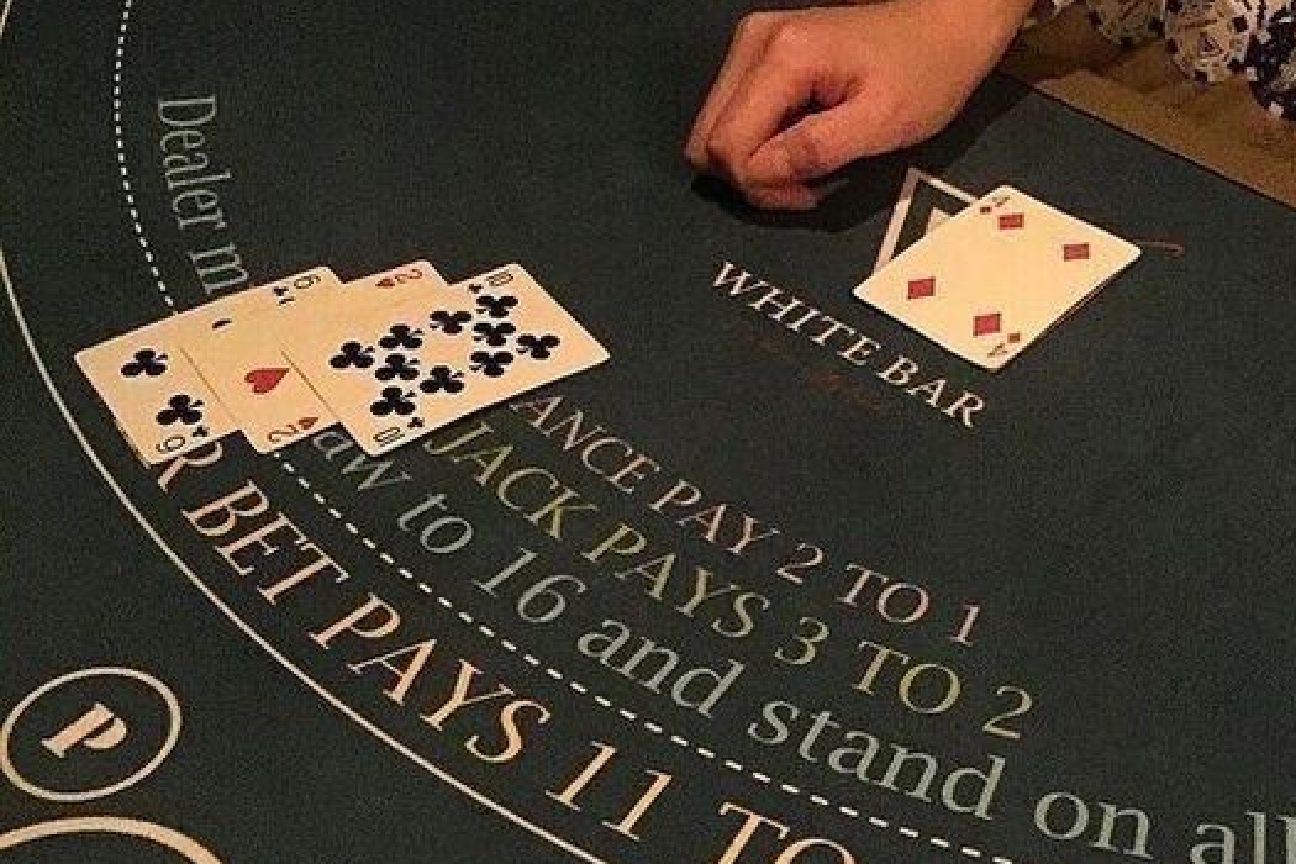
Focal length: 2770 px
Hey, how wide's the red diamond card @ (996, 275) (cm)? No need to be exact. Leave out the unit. 5
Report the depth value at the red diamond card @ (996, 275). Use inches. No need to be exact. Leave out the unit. 38
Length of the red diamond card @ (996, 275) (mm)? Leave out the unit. 94
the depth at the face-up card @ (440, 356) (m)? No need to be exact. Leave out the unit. 0.90
